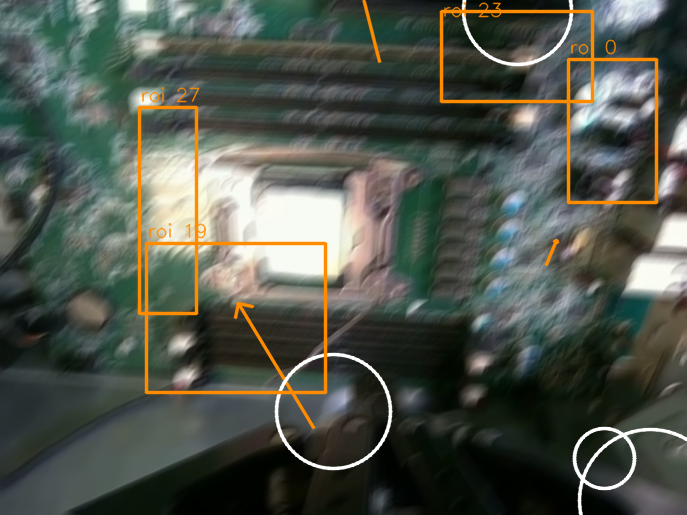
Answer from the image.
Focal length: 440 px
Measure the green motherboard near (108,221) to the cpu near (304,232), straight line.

0.098 m

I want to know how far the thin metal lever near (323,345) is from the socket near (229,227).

0.079 m

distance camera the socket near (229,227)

0.201 m

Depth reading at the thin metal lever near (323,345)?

0.229 m

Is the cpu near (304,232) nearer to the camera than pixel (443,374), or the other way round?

the cpu near (304,232)

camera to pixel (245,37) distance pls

0.175 m

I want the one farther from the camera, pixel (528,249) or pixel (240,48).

pixel (528,249)

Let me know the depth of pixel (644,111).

0.169 m

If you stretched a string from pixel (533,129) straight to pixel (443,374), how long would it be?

0.127 m

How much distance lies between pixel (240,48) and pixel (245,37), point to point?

0.023 m

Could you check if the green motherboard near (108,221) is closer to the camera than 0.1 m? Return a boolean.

false

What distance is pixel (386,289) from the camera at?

0.212 m

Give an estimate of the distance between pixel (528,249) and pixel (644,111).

0.070 m

